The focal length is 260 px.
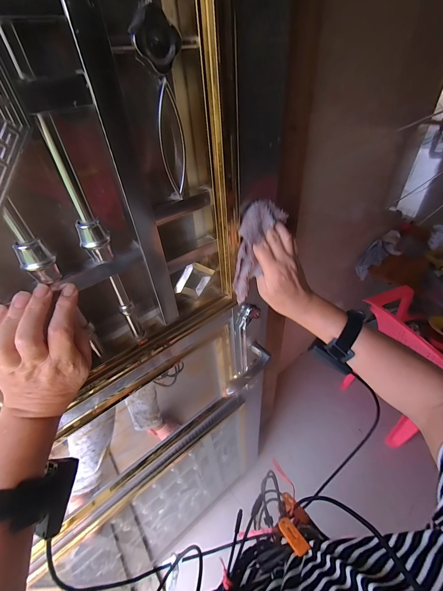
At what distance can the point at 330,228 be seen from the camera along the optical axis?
1.779 meters

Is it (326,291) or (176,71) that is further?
(326,291)

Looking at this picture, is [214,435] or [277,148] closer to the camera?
[277,148]

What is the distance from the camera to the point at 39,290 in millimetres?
252

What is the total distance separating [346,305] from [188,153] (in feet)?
6.098

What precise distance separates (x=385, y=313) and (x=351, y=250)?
931mm

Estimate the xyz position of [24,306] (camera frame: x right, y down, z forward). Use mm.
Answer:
(-183, 10, 244)

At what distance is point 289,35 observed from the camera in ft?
0.908

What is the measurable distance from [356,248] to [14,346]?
1.910 metres

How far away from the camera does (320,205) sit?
5.748 ft

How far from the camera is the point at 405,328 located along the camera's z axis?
883 mm

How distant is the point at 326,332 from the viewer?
0.391m

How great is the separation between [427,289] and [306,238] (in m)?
0.784

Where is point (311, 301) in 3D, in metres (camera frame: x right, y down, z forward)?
(0.140, 0.010, 0.405)

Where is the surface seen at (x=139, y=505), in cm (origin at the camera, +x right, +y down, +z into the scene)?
(-20.4, 52.2, 65.2)

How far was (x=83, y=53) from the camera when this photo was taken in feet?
0.628

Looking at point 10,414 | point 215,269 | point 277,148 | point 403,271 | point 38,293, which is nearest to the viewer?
point 38,293

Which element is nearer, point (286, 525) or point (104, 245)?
point (104, 245)

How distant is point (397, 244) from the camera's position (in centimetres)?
157.7

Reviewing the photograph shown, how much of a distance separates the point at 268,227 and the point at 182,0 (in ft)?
0.783

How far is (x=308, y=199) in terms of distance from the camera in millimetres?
1741

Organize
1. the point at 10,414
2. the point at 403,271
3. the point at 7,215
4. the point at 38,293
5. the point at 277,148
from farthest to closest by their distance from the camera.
the point at 403,271 > the point at 277,148 > the point at 10,414 > the point at 38,293 > the point at 7,215

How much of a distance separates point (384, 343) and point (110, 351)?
15.05 inches
